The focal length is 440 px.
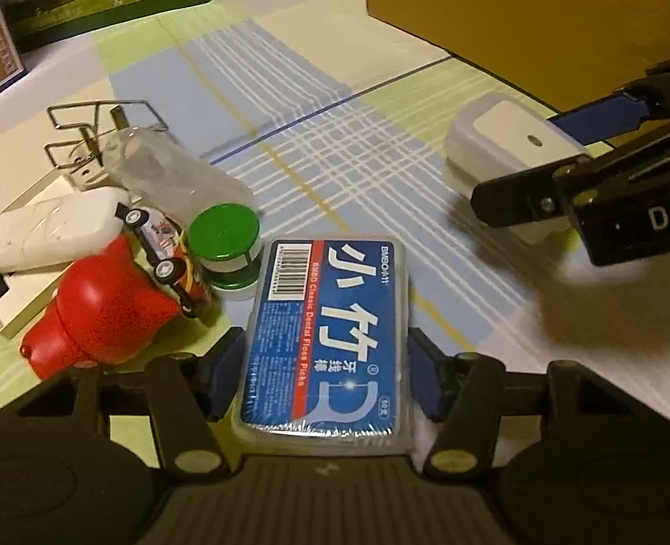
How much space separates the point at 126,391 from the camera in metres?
0.090

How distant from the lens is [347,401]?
0.421 feet

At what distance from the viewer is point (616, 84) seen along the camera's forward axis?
0.678 ft

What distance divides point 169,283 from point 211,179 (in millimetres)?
65

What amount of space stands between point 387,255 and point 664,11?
0.201m

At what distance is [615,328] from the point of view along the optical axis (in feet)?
0.556

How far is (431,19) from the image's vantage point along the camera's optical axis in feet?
0.980

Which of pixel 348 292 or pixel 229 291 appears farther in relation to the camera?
pixel 229 291

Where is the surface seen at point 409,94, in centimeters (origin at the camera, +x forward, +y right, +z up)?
(27.7, 5.1, 12.0)

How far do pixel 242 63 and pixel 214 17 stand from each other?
0.379ft

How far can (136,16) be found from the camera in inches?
15.25

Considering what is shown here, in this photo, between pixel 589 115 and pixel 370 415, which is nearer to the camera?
pixel 370 415

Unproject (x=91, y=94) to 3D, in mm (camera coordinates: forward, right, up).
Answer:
(302, -203, 144)

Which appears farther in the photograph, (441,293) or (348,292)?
(441,293)

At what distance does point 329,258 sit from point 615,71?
0.208 m

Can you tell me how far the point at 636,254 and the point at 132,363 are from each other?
7.32 inches

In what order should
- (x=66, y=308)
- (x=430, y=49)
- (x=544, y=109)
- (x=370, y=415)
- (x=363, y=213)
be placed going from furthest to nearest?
(x=430, y=49) > (x=544, y=109) > (x=363, y=213) > (x=66, y=308) > (x=370, y=415)

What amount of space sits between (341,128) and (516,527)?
0.801 ft

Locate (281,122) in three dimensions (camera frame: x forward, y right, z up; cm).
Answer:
(26.3, -3.4, 9.4)

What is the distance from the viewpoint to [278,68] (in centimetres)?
30.2

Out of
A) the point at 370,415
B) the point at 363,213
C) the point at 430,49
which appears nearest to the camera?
the point at 370,415

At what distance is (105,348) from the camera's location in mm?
151

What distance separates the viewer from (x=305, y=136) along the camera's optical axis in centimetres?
25.4
